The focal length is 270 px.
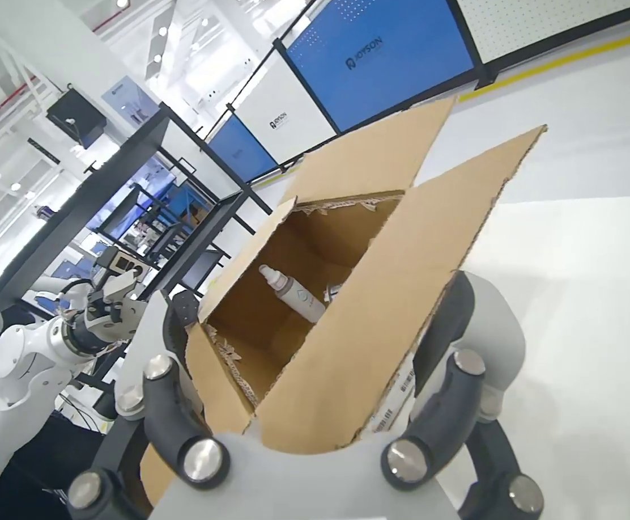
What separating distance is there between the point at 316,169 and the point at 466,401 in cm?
42.2

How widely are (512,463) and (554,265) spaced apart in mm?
292

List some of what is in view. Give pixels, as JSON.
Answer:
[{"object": "printed label", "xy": [396, 392]}, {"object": "box", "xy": [394, 281]}]

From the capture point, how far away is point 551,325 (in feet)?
0.798

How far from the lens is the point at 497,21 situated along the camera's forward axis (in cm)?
157.9

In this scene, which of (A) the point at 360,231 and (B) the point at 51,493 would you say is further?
(B) the point at 51,493

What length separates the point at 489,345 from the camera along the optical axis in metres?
0.076

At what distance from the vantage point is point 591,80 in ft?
3.932

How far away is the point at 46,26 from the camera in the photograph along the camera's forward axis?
8.445 ft

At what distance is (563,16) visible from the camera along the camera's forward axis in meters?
1.344

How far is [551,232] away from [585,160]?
1.109 m

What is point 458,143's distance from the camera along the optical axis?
1649 millimetres

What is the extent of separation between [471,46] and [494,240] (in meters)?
2.189

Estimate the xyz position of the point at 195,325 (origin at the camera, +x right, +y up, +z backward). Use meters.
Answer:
(-0.173, -0.096, -0.398)

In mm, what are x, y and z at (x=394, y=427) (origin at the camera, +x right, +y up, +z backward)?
(81, -174, -278)

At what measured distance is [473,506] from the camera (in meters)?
0.062

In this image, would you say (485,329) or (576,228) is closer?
(485,329)
